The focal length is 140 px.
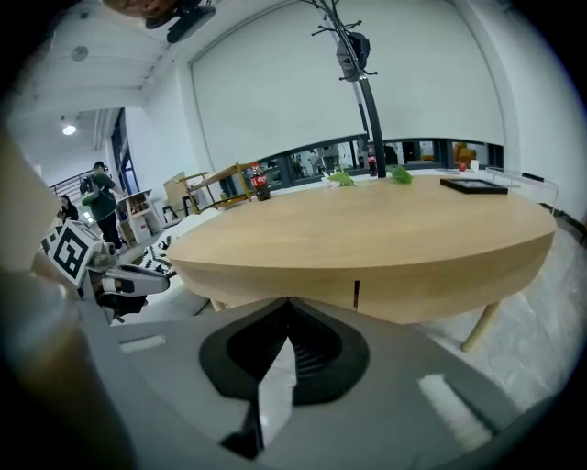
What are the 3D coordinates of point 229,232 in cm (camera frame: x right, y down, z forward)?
(-12.7, 1.3, 27.7)

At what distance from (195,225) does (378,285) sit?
1.14 m

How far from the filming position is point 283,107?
104.3 cm

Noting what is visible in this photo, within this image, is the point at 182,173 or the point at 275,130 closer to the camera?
the point at 275,130

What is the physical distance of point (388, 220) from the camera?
157mm

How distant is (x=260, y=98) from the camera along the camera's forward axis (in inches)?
41.25

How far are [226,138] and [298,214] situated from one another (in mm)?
1616

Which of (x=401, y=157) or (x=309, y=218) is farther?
(x=401, y=157)

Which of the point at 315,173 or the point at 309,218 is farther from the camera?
the point at 315,173

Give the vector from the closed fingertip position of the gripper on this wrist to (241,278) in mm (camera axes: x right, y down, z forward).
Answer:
(-53, 12, 55)

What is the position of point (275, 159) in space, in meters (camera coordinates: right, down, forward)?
(-0.150, -0.679, 1.324)

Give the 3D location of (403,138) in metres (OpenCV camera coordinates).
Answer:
(0.947, -0.743, 0.862)

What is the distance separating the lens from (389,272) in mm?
94

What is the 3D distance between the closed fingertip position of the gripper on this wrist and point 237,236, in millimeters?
166

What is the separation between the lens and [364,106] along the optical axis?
2.766ft

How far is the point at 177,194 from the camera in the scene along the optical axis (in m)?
1.65

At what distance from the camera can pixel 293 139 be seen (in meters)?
1.16

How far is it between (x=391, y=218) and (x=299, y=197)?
31.3cm

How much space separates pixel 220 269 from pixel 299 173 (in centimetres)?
142.0

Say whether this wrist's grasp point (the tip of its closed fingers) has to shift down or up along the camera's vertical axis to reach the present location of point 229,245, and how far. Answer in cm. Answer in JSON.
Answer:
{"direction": "up", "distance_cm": 2.3}

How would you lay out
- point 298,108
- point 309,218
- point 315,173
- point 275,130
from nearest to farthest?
point 309,218 → point 298,108 → point 275,130 → point 315,173

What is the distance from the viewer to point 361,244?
5.43 inches

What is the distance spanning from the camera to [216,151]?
4.700 feet

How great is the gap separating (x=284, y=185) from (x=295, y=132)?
20.87 inches

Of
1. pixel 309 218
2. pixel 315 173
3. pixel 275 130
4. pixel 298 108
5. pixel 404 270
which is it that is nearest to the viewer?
pixel 404 270

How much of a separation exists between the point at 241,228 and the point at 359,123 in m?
1.26

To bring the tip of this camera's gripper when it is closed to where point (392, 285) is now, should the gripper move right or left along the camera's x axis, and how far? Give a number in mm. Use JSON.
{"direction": "right", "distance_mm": 93}
